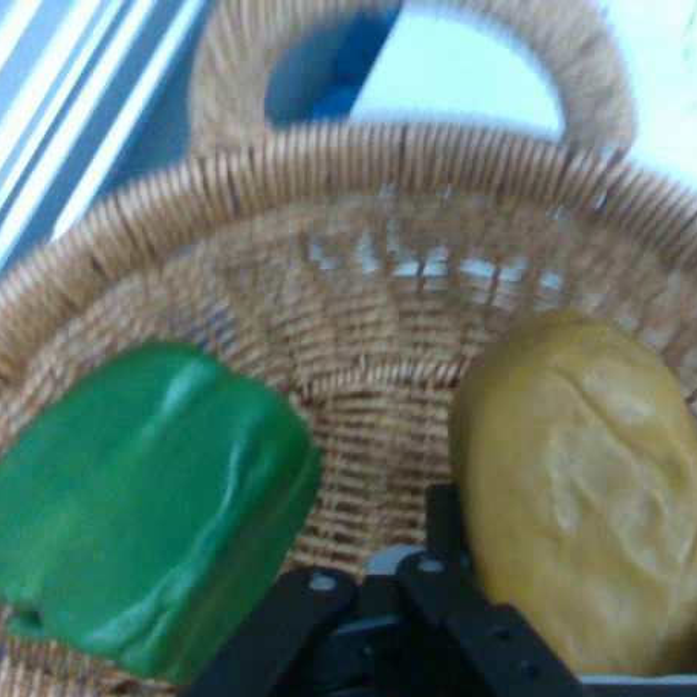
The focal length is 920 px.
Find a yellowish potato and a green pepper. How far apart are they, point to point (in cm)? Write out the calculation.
Yellowish potato: at (580, 466), depth ~ 14.7 cm
Green pepper: at (133, 523), depth ~ 19.7 cm
Offset in the image plane ~ 8.8 cm
Depth offset = 19.7 - 14.7 = 5.0 cm
Straight-line distance = sqrt(offset in the image plane**2 + depth offset**2) = sqrt(8.8**2 + 5.0**2) = 10.1 cm
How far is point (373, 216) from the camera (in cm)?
22.5
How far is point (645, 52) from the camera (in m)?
0.316
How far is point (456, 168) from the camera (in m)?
0.211
